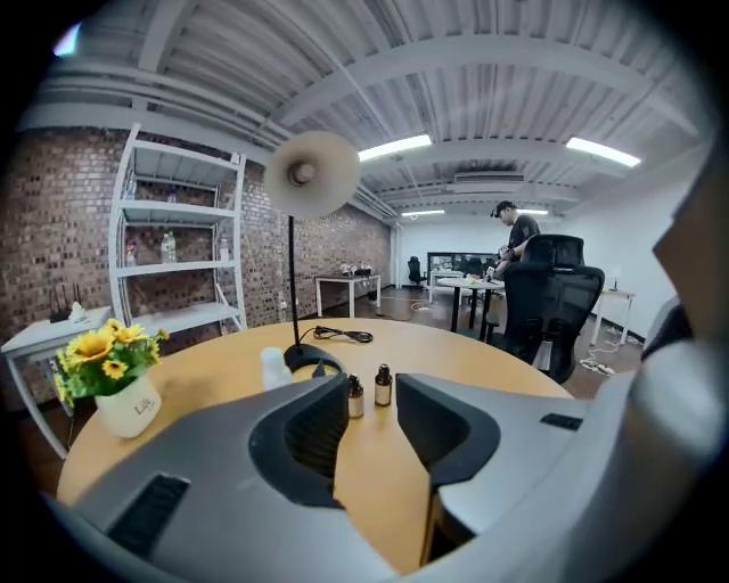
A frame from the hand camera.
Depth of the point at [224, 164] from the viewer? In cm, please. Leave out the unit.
99.8

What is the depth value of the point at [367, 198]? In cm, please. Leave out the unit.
383.4

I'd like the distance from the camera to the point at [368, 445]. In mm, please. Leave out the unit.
193

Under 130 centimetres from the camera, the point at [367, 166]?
No.

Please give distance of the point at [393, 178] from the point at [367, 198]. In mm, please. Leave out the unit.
774

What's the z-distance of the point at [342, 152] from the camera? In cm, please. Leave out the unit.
19.5

